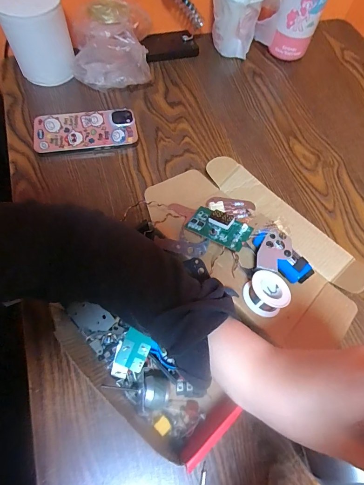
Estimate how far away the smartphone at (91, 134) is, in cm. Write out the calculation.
Edges: (33, 135), (136, 126)
True size across the line of sight: about 15.5 cm
Size in the image = sqrt((136 - 33)^2 + (135 - 126)^2) = 103 px
Focal length: about 300 px
Depth = focal length * true size / size in the image = 300 * 15.5 / 103 = 45.1 cm
